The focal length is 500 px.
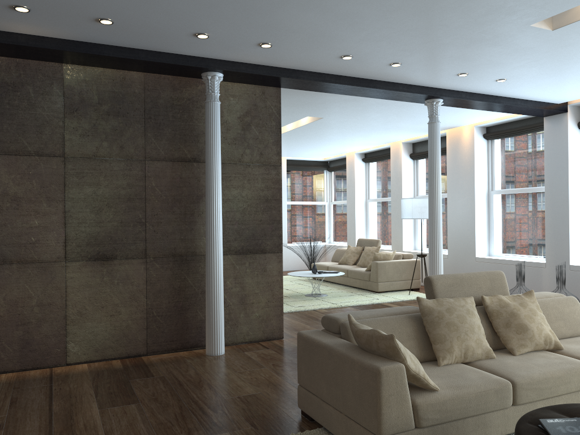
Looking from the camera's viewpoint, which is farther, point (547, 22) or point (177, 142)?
point (177, 142)

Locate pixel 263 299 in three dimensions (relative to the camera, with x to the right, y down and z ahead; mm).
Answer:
(-305, 927, 5690)

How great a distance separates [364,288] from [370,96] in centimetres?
433

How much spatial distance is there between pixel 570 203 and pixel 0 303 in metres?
7.31

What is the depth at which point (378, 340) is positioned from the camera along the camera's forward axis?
2824mm

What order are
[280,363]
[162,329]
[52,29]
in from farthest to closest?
[162,329] > [280,363] > [52,29]

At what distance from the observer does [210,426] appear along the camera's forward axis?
3.37m

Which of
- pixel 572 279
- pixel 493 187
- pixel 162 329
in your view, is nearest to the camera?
pixel 162 329

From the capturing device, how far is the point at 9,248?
4.62m

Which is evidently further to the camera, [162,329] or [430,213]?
[430,213]

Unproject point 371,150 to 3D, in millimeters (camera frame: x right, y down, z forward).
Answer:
(1965, -1598, 12057)

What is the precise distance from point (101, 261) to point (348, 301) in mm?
4430

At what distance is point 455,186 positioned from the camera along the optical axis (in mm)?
9349

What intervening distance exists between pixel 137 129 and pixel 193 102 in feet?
2.18

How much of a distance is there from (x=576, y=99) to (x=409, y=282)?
4.14 meters

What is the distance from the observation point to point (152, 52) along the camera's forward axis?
4.76m

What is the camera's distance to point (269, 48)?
187 inches

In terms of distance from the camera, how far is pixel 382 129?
30.0 feet

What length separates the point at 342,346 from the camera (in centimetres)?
313

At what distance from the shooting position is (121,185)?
5042mm

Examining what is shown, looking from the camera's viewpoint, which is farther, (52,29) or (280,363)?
(280,363)

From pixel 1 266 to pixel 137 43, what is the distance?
7.80 ft

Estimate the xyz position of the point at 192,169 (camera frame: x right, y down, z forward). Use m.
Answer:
(-1.04, -0.51, 5.35)
